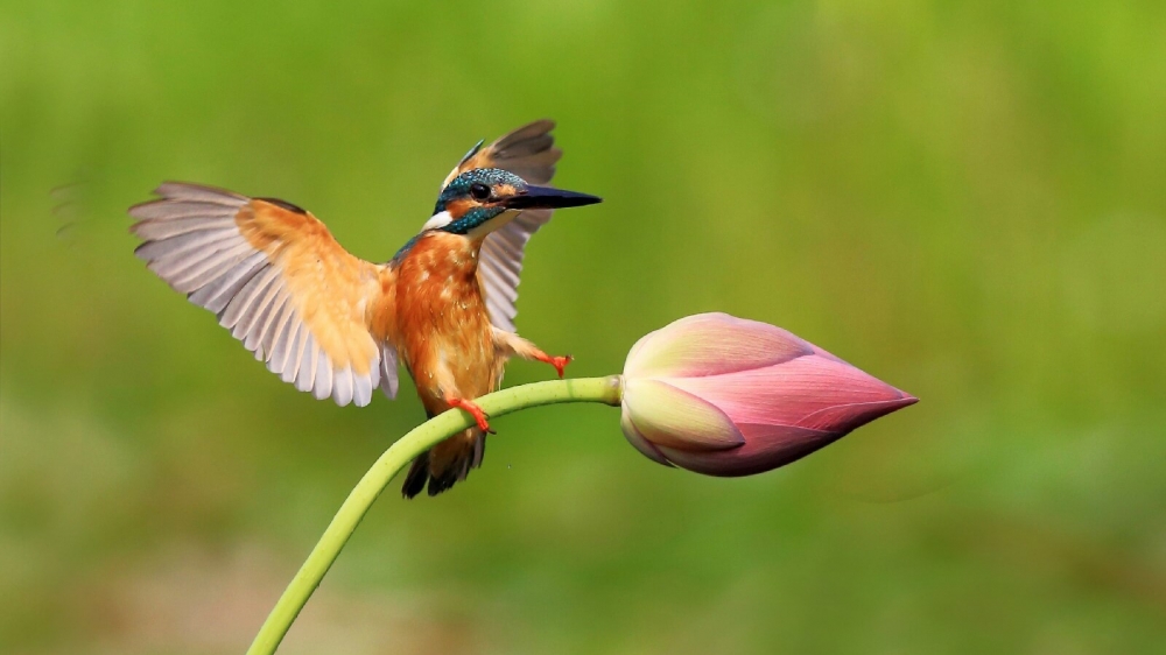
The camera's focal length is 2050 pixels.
[request] From this photo, how wide is the lotus bud? Give it in centimeters. Use a full sentence.
[reply] The real-world width of the lotus bud is close to 4.0 cm.
[request] Which object lies further away from the lens, the lotus bud or the kingfisher? Use a full sentence.
[reply] Between the lotus bud and the kingfisher, the more distant from the lens is the kingfisher.
[request] How long is the lotus bud from one end to the other? Give it in centimeters. Tell me briefly.
[reply] The length of the lotus bud is about 7.5 cm.
